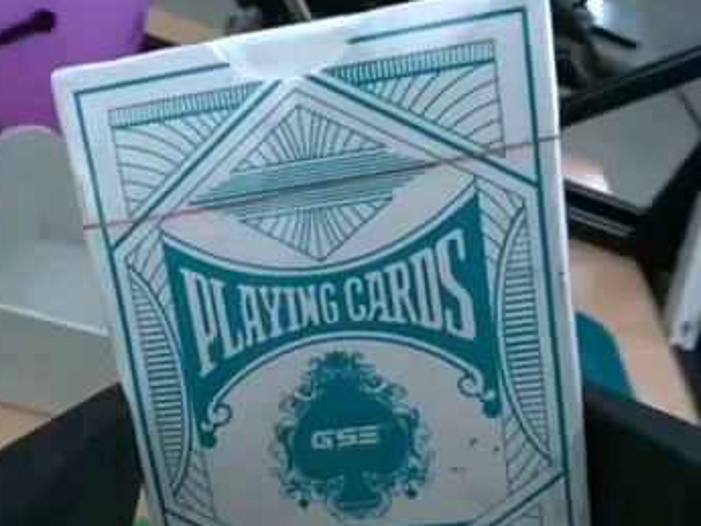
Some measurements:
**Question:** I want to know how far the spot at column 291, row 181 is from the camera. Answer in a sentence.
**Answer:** It's roughly 8.7 cm from the lens.

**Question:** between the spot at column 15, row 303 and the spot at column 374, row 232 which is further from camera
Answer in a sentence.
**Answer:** The spot at column 15, row 303 is the farther one.

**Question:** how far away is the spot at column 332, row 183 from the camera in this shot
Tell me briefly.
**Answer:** About 8.7 cm.

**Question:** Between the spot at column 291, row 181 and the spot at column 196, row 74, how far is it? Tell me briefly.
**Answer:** Roughly 1.9 cm in a straight line.

